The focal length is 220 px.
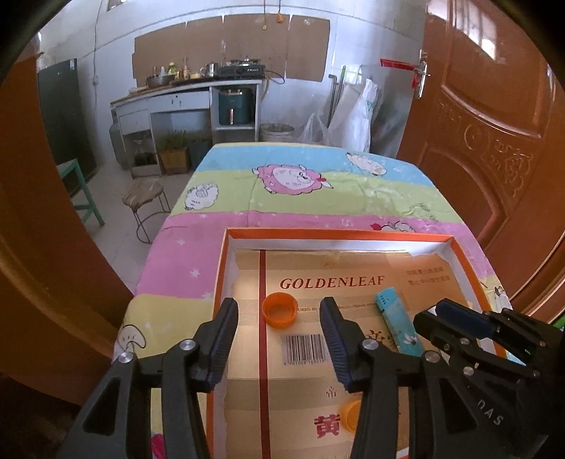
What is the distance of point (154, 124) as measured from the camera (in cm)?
128.1

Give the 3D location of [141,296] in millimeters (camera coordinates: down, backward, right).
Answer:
(50, -183, -140)

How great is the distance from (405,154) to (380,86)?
1093 mm

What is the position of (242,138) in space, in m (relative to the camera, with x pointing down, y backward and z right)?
(-0.823, -1.488, -0.287)

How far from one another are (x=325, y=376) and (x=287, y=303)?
72 millimetres

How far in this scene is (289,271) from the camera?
0.220 m

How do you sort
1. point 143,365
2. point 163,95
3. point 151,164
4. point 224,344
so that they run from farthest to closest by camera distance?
point 151,164 > point 163,95 > point 224,344 > point 143,365

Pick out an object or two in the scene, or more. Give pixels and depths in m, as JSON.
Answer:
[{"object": "kitchen counter", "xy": [190, 102], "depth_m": 1.166}, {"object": "stool", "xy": [144, 197], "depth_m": 0.936}, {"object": "orange-rimmed box", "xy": [335, 233], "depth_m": 0.224}, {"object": "orange bottle cap", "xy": [280, 311], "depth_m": 0.183}]

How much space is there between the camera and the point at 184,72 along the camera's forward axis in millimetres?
1288

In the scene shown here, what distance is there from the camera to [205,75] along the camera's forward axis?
1.322m

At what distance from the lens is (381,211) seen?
30.9 cm

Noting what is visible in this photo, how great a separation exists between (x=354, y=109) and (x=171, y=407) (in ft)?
4.726

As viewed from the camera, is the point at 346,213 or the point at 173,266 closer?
the point at 173,266

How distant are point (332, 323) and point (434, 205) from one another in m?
0.402

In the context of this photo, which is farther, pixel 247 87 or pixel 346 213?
pixel 247 87

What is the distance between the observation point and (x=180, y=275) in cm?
20.7

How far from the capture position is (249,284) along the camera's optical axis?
0.680ft

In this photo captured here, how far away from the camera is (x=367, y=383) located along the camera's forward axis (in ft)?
0.198
